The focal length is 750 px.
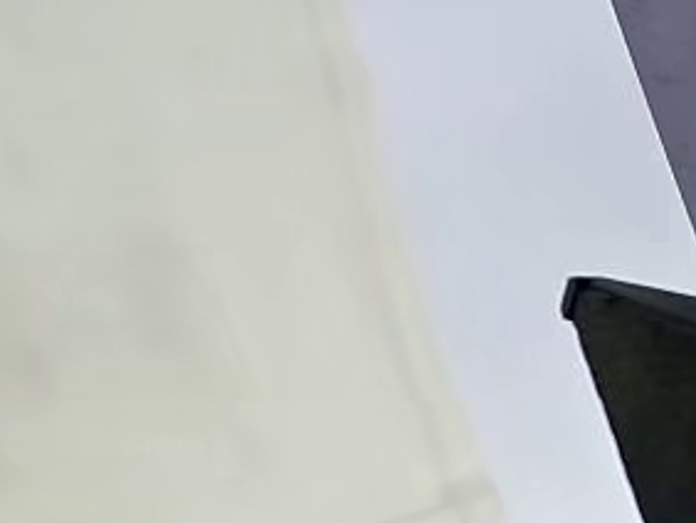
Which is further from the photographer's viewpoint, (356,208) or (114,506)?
(356,208)

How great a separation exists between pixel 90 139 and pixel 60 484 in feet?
0.31

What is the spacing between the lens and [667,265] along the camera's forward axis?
41.1 cm

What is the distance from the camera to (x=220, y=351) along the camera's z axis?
21.2 centimetres

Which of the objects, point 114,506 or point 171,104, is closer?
point 114,506

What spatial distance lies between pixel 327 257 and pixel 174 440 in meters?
0.09

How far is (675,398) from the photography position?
8.4 centimetres

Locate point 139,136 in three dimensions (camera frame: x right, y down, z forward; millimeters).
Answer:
(-62, -38, 217)

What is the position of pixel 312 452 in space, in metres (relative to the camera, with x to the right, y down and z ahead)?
(-0.011, 0.056, 0.223)

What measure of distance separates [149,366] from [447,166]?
16.8 centimetres

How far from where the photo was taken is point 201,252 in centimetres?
21.9

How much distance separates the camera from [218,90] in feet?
0.81

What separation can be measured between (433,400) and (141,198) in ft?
0.40

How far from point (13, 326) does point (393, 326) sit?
0.13 metres

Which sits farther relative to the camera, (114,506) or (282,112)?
(282,112)

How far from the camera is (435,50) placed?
0.34 meters

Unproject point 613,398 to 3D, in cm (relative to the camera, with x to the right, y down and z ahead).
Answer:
(3.1, 1.6, 9.7)

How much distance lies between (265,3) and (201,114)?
0.06 metres

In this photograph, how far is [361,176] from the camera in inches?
11.05

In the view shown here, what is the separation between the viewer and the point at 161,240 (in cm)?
21.1

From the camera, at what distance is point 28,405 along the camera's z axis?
0.556 ft
